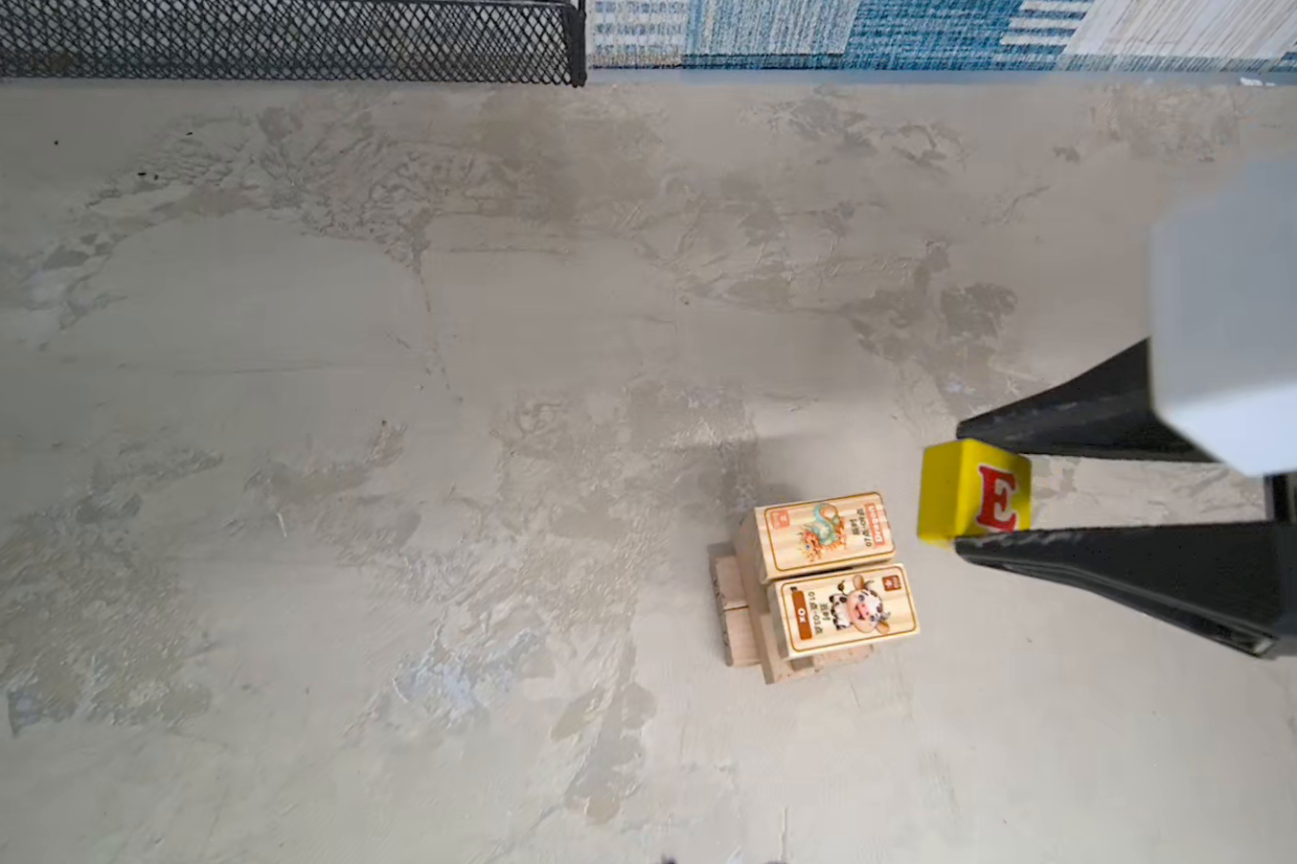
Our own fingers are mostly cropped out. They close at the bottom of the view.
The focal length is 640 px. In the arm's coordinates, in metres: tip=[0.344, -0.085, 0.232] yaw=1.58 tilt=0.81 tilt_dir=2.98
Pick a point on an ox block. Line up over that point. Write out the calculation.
Ox block: pixel (845, 609)
Spot straight below the gripper: (634, 751)
Gap right in the picture ~ 0.081 m
Gap up in the picture ~ 0.053 m
Picture right, in the arm's axes = (cos(yaw), sin(yaw)) = (cos(1.58), sin(1.58)) = (-0.009, 1.000)
Picture up, in the arm's axes = (-sin(yaw), cos(yaw)) = (-1.000, -0.009)
Move = gap right * picture right + gap up * picture up = 0.081 * (-0.009, 1.000) + 0.053 * (-1.000, -0.009) = (-0.054, 0.081) m
Target = tip + move = (0.344, -0.085) + (-0.054, 0.081) = (0.290, -0.004) m
Length of the move = sqrt((-0.054)**2 + 0.081**2) = 0.097 m
Lined up before moving (within 0.02 m)? 0.097 >= 0.02, so no
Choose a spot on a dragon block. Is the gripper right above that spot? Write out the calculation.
Dragon block: pixel (821, 533)
Spot straight below the gripper: (634, 751)
Gap right in the picture ~ 0.074 m
Gap up in the picture ~ 0.083 m
Picture right, in the arm's axes = (cos(yaw), sin(yaw)) = (cos(1.58), sin(1.58)) = (-0.009, 1.000)
Picture up, in the arm's axes = (-sin(yaw), cos(yaw)) = (-1.000, -0.009)
Move = gap right * picture right + gap up * picture up = 0.074 * (-0.009, 1.000) + 0.083 * (-1.000, -0.009) = (-0.084, 0.073) m
Target = tip + move = (0.344, -0.085) + (-0.084, 0.073) = (0.260, -0.012) m
Length of the move = sqrt((-0.084)**2 + 0.073**2) = 0.111 m
Lined up (within 0.02 m)? 0.111 >= 0.02, so no
